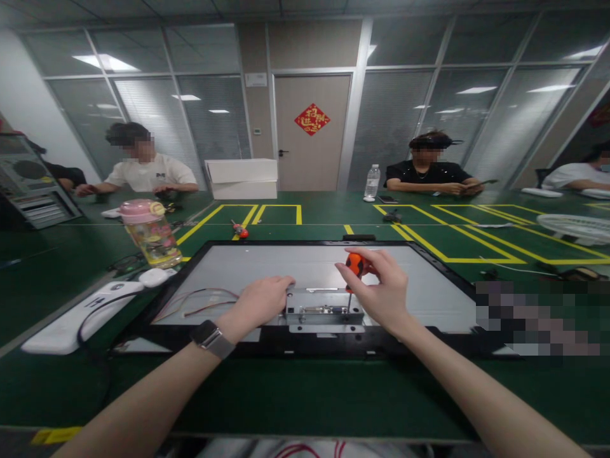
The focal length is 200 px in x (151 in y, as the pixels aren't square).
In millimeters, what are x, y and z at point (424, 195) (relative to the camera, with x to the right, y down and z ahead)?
(709, -266, 1214)

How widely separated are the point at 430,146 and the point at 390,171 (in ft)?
1.05

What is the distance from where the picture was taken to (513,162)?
11.876 ft

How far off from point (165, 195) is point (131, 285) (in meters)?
0.96

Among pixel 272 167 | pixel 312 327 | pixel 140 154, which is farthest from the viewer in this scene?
pixel 140 154

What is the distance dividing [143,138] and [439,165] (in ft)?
6.94

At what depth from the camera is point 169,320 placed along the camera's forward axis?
32.2cm

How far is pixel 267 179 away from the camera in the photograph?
1008 millimetres

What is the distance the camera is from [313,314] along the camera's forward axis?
1.084 feet

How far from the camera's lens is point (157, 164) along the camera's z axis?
1.36 meters

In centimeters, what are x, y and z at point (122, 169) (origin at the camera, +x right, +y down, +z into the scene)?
(-144.3, -61.8, 139.9)

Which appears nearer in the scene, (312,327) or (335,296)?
(312,327)

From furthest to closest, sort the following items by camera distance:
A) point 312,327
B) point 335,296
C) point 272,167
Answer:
point 272,167 → point 335,296 → point 312,327

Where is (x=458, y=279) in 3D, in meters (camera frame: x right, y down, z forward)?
(0.325, 0.141, 0.453)

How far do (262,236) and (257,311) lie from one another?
0.36 meters

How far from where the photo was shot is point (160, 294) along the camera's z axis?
370 mm

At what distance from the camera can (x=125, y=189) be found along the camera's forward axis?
1.43m

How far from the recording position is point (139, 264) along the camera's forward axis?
48.2 centimetres

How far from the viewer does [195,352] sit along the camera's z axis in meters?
0.24

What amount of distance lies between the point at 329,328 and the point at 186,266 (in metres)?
0.37

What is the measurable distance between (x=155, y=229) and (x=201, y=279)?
0.19m

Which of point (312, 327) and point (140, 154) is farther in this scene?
point (140, 154)
